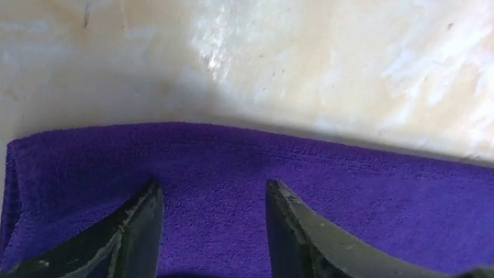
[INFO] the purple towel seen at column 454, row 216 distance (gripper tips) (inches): 6.2
